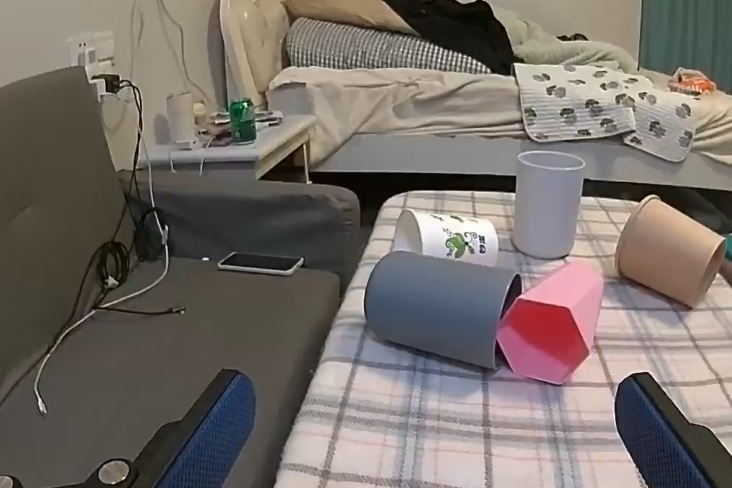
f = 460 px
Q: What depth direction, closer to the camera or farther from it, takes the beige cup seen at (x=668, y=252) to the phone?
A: Farther
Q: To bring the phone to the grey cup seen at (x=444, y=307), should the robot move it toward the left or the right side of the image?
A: Right
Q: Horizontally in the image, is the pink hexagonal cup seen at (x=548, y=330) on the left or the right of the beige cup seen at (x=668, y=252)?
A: Left
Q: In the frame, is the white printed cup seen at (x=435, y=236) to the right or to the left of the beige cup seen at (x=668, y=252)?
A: Left
